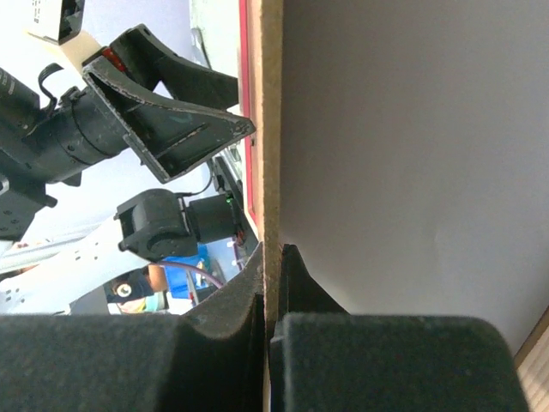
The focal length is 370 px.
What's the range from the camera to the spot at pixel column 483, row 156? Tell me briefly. Maybe 142 millimeters.
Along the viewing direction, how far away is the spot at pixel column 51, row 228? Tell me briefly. Somewhere near 777 millimeters.
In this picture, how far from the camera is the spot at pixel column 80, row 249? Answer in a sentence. The depth is 483 millimeters.
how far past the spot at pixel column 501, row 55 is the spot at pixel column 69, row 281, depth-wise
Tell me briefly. 351 millimeters behind.
